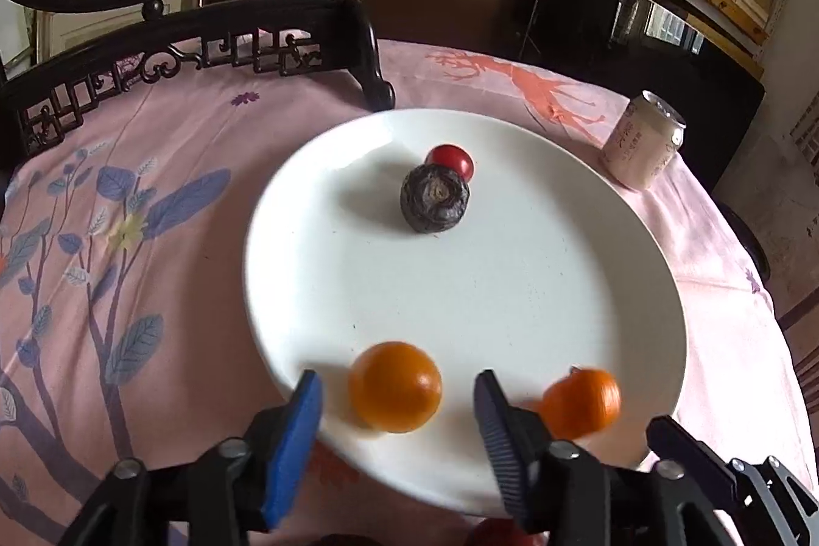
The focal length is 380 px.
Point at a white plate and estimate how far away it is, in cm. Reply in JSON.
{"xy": [550, 276], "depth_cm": 21.9}
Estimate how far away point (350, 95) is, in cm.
30.9
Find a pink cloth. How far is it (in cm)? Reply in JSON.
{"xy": [86, 336], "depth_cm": 14.9}
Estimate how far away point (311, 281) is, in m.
0.183
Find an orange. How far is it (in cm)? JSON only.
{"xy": [394, 383], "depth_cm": 12.9}
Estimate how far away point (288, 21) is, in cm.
25.8
